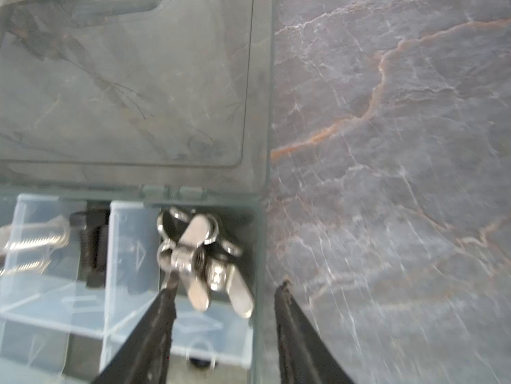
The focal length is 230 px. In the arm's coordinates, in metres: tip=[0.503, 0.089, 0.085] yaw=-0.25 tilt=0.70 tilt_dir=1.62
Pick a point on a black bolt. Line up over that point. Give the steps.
Black bolt: pixel (92, 250)
Going straight down, the gripper lands at: (240, 273)
Offset right in the picture ~ -0.110 m
Offset up in the picture ~ 0.011 m
Picture right, in the arm's axes = (cos(yaw), sin(yaw)) = (cos(-0.25), sin(-0.25)) = (0.969, -0.247)
Picture up, in the arm's axes = (-sin(yaw), cos(yaw)) = (0.247, 0.969)
Move = offset right * picture right + offset up * picture up = -0.110 * (0.969, -0.247) + 0.011 * (0.247, 0.969) = (-0.104, 0.038) m
Goal = tip + move = (0.503, 0.089) + (-0.104, 0.038) = (0.399, 0.127) m
Distance to move = sqrt((-0.104)**2 + 0.038**2) = 0.111 m
Lined up before moving (within 0.02 m)? 0.111 >= 0.02, so no
